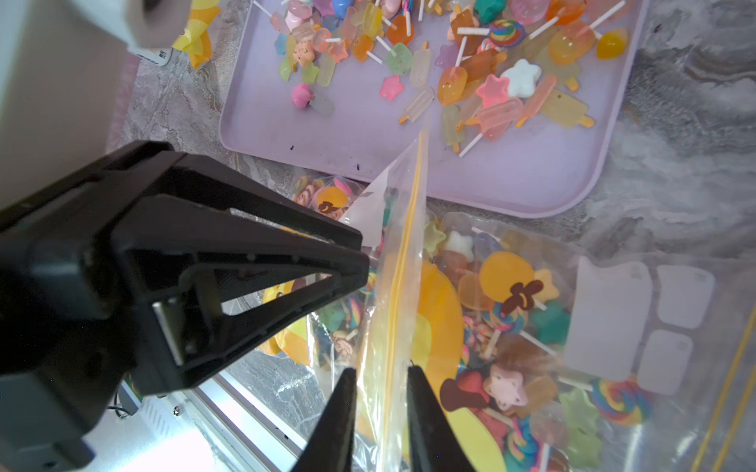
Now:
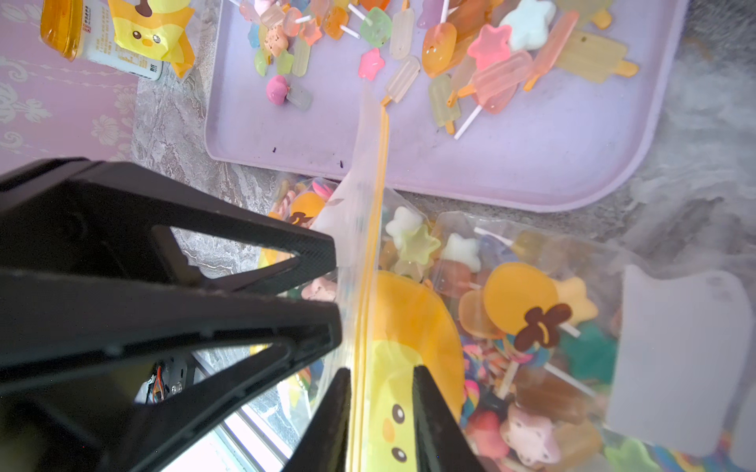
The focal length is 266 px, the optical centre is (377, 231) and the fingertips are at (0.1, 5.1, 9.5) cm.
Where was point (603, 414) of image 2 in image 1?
[558, 368]
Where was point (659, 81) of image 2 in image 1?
[606, 133]
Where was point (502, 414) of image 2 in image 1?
[485, 373]
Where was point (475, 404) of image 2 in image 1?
[466, 364]
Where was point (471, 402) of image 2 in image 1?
[463, 362]
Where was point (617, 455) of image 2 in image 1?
[567, 399]
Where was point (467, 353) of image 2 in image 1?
[464, 322]
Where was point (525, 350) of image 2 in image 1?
[507, 319]
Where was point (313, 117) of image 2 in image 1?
[334, 123]
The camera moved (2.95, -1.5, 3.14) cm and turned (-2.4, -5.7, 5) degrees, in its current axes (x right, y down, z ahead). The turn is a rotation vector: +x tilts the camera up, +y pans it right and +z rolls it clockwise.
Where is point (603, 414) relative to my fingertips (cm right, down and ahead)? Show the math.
Same point in image 1: (558, 368)
Lens distortion: small
Corrected for the turn = (558, 368) rotated by (2.4, 5.7, -5) degrees = (607, 346)
Parallax in y = 346 − 414 = -68 px
Pixels from centre = 346 − 231 = 115 px
Depth = (focal length × move down − pixels from centre × move ahead) / parallax = (266 × (-1.5) − 115 × 3.14) / (-68) = (-399 − 361.1) / (-68) = -760.1 / (-68) = 11.2 cm
Right of the camera ≈ 9.5 cm
Down from the camera ≈ 7.2 cm
Offset = (right, down, depth) − fingertips = (9.5, 7.2, 11.2) − (0.1, 5.1, 9.5) = (9.4, 2.1, 1.7) cm
Would closing now pinch that exact spot? no
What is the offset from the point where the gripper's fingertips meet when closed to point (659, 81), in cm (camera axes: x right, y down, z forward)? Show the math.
Same point in image 1: (606, 133)
Lens distortion: small
Corrected for the turn = (606, 133) rotated by (2.4, 5.7, -5) degrees = (650, 86)
Parallax in x = 650 − 659 = -9 px, too small to triangulate
Depth ≈ 10.4 cm
Right of the camera ≈ 11.1 cm
Down from the camera ≈ -5.5 cm
Offset = (right, down, depth) − fingertips = (11.1, -5.5, 10.4) − (0.1, 5.1, 9.5) = (11.0, -10.6, 0.9) cm
Would closing now pinch that exact spot? no
